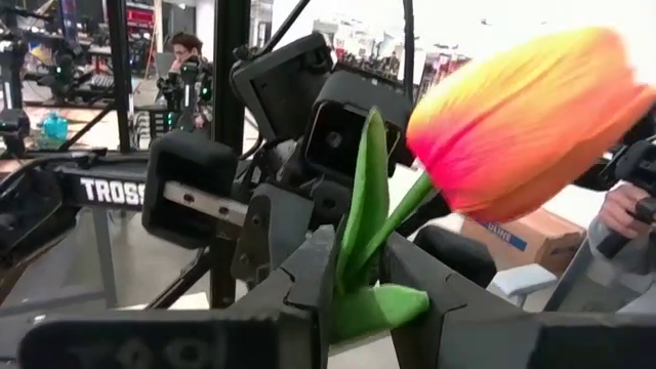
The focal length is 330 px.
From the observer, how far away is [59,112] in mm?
1700

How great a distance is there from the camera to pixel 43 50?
158.2 cm

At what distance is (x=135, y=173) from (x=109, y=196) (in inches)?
1.25

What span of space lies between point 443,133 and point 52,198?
354 millimetres

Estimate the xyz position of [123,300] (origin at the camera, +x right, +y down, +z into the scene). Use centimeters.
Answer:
(-109.9, 60.4, 174.8)

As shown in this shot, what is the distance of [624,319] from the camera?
0.117ft

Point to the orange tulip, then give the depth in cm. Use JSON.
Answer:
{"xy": [533, 108], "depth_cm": 7.3}

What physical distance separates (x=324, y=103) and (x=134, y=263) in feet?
7.50

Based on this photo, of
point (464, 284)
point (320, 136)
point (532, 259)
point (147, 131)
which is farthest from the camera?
point (532, 259)

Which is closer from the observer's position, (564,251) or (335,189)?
(335,189)

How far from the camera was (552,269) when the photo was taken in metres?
2.58

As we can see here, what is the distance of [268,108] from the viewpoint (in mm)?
233

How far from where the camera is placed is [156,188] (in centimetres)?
17.6

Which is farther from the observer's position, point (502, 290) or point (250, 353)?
point (502, 290)

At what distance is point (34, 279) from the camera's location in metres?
1.64

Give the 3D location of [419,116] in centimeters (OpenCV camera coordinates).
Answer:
(2.3, -1.9, 8.7)

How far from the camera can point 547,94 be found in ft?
0.24

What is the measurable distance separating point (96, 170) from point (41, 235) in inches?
3.63
